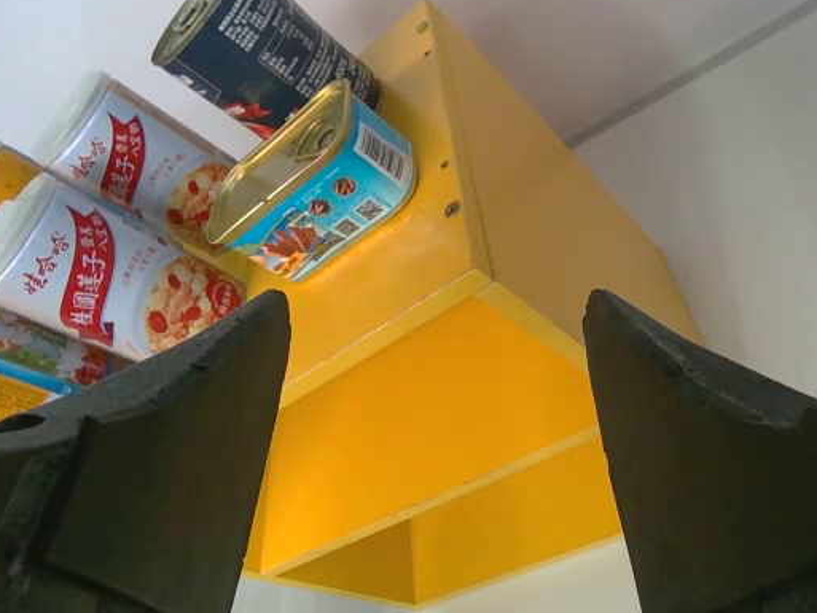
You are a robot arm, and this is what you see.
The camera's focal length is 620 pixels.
Input: Treating the image as a 2D array with row 0 at the bottom, is the steel can located at [336, 171] in a higher-numbered row than the dark can located at [241, 43]?
(a) yes
(b) no
Output: b
Input: Measuring x from the photo's centre, increasing to the left, is the dark can located at [241, 43]'s horizontal error negative or positive?
(a) negative
(b) positive
Output: b
